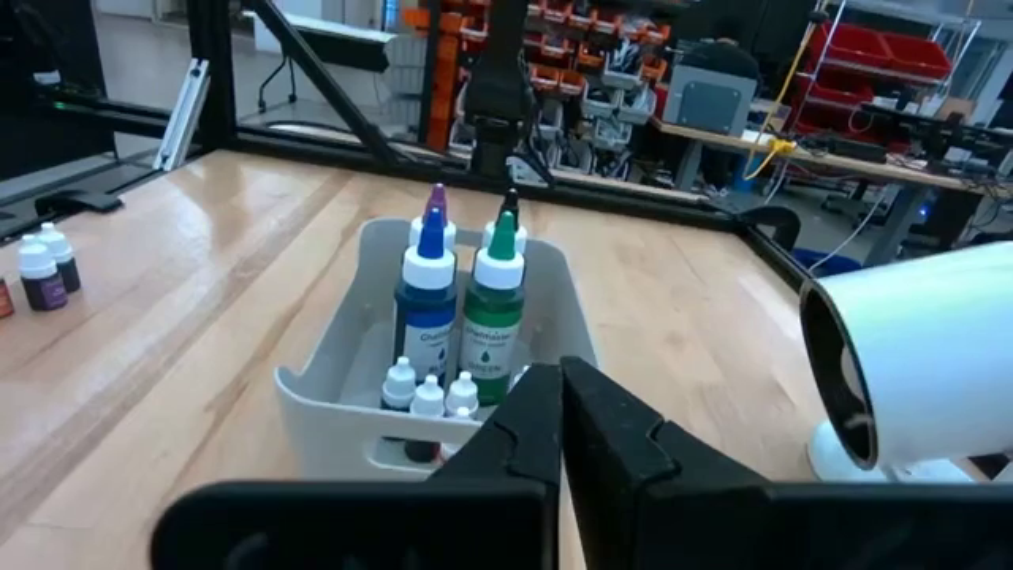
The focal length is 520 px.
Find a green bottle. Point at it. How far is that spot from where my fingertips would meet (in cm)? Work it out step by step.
Where the fingertips would meet: pixel (559, 376), depth ~ 10.9 cm
Green bottle: pixel (494, 309), depth ~ 28.9 cm
Forward = object depth - fingertip depth = 28.9 - 10.9 = 18.0 cm
Right of the fingertips ~ -1.9 cm
Down from the fingertips ~ -0.7 cm
Straight-line distance = sqrt(forward**2 + right**2 + down**2) = sqrt(18.0**2 + (-1.9)**2 + (-0.7)**2) = 18.1 cm
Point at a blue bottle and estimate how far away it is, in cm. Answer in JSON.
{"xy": [428, 301], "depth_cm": 27.8}
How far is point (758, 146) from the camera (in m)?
2.152
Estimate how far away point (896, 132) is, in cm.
330.9
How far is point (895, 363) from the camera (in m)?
0.245
